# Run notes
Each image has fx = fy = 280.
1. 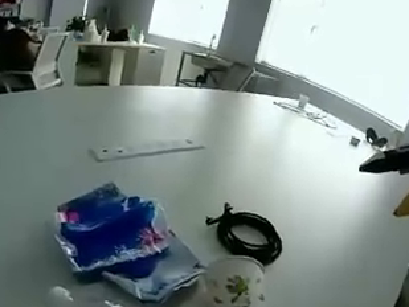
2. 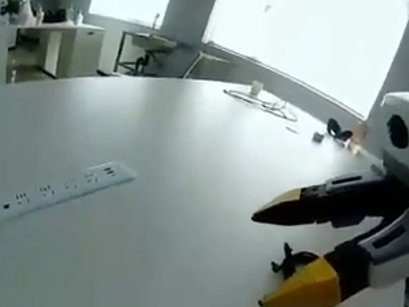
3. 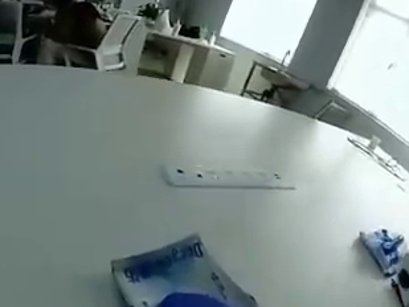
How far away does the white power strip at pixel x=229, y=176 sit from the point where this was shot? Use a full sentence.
The camera sees the white power strip at pixel x=229, y=176 at a depth of 50.4 cm.
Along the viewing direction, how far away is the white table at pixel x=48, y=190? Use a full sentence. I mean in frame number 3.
As far as I can tell, the white table at pixel x=48, y=190 is 30.7 cm from the camera.
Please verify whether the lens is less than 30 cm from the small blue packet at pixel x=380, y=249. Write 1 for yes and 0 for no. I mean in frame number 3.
0
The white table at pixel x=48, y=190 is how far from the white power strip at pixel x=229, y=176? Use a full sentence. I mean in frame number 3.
The white table at pixel x=48, y=190 lies at a distance from the white power strip at pixel x=229, y=176 of about 31.1 cm.
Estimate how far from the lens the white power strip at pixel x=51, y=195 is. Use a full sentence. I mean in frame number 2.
The white power strip at pixel x=51, y=195 sits 37.4 cm from the camera.
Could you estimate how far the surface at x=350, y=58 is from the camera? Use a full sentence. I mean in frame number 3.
Relative to the camera, the surface at x=350, y=58 sits at a depth of 260.9 cm.
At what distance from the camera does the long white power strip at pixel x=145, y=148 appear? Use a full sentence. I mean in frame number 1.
The depth of the long white power strip at pixel x=145, y=148 is 63.7 cm.
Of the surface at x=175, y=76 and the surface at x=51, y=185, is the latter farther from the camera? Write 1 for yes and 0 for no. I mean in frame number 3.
0
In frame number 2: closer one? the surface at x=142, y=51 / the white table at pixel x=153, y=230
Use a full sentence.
Between the white table at pixel x=153, y=230 and the surface at x=142, y=51, the nearer to the camera turns out to be the white table at pixel x=153, y=230.
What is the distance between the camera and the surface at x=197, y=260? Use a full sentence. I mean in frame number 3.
Relative to the camera, the surface at x=197, y=260 sits at a depth of 27.7 cm.
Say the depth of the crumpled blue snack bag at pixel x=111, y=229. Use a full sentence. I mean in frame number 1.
From the lens, the crumpled blue snack bag at pixel x=111, y=229 is about 32.5 cm away.
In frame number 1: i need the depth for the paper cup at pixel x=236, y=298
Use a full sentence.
The paper cup at pixel x=236, y=298 sits 25.1 cm from the camera.
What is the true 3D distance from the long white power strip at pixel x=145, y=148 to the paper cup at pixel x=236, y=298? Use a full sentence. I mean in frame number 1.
The long white power strip at pixel x=145, y=148 and the paper cup at pixel x=236, y=298 are 44.9 cm apart.
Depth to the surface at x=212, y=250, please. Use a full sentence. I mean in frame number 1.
The surface at x=212, y=250 appears at a camera distance of 38.4 cm.
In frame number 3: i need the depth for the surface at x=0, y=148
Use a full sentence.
The distance between the lens and the surface at x=0, y=148 is 34.2 cm.
